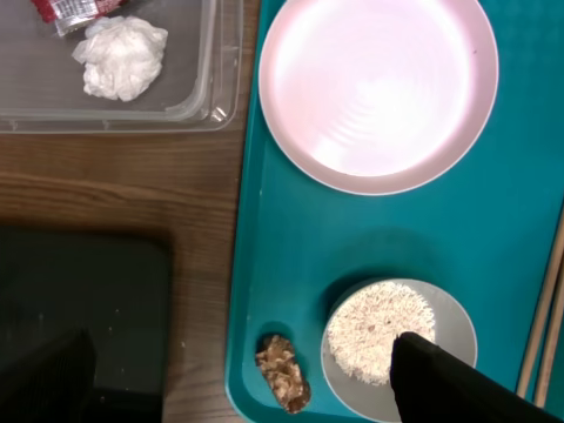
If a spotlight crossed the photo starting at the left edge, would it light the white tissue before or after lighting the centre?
Before
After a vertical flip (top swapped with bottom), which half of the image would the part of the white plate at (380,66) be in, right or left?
Right
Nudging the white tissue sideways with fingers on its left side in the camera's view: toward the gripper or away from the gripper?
Toward the gripper
